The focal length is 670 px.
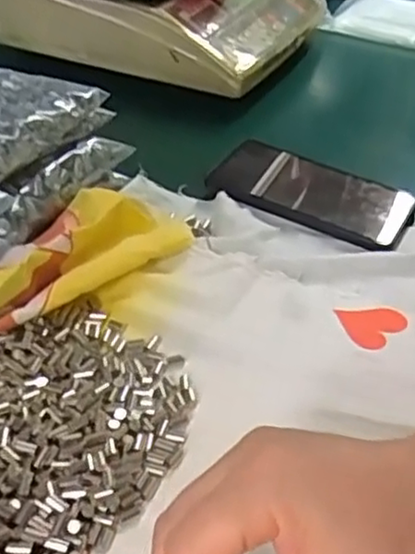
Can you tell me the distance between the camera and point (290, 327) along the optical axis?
0.432 meters

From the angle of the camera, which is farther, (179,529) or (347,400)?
(347,400)

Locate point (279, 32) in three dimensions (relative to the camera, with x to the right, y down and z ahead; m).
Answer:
(0.080, -0.268, 0.727)

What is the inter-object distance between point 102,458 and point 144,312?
0.369 ft

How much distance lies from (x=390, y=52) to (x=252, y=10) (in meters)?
0.202

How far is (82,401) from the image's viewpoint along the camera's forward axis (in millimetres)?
378

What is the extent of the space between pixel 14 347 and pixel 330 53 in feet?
1.949

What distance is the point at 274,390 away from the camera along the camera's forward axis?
15.40 inches

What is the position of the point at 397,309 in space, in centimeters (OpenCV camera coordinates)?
(12.9, 2.2, 44.0)

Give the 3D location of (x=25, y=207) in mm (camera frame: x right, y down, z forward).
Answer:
(-117, -46, 462)

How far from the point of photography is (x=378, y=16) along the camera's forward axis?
86.1cm

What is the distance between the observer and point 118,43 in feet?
2.250

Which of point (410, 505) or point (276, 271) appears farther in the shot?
point (276, 271)

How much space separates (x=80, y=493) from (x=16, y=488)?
0.030m

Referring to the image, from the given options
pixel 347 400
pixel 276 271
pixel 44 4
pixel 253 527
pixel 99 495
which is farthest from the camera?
pixel 44 4

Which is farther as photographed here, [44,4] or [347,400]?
[44,4]

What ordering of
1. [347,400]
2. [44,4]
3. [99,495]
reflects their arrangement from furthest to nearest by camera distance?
[44,4], [347,400], [99,495]

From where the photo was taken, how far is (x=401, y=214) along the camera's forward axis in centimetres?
51.6

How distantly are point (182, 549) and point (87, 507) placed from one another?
12.7 cm

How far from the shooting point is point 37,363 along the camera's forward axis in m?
0.404

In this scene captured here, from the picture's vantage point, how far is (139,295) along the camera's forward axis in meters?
0.453

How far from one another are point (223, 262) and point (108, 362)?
11.6 centimetres

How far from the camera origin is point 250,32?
70.5 cm
